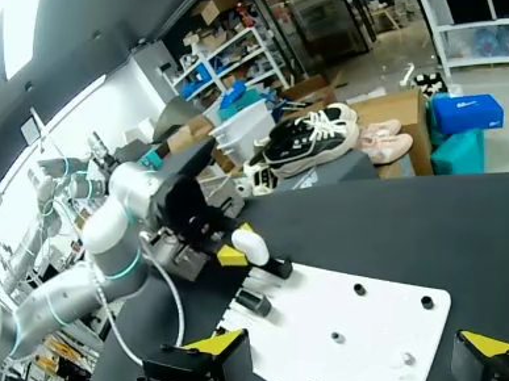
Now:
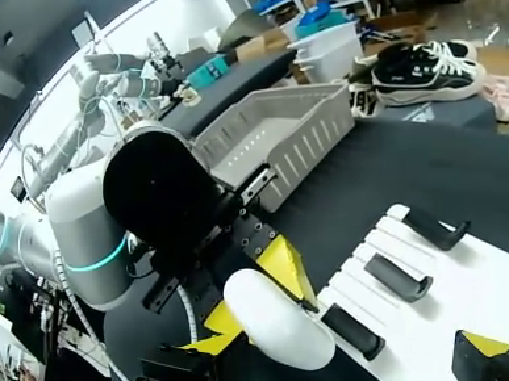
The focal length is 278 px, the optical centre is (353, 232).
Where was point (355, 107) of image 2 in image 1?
[261, 184]
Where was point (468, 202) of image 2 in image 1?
[307, 243]
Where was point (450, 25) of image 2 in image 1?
[363, 77]
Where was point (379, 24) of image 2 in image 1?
[292, 93]
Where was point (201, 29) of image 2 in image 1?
[136, 120]
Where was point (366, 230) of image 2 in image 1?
[245, 279]
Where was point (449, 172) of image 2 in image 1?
[297, 225]
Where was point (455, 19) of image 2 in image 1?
[368, 69]
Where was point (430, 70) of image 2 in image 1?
[308, 140]
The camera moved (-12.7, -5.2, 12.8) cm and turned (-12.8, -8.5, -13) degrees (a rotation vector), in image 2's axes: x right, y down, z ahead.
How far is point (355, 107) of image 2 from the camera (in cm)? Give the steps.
Same point in image 1: (261, 184)
Lens distortion: too large to triangulate
Depth ≈ 79.2 cm
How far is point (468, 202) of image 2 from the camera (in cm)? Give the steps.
Same point in image 1: (307, 243)
Lens distortion: too large to triangulate
Depth ≈ 28.8 cm
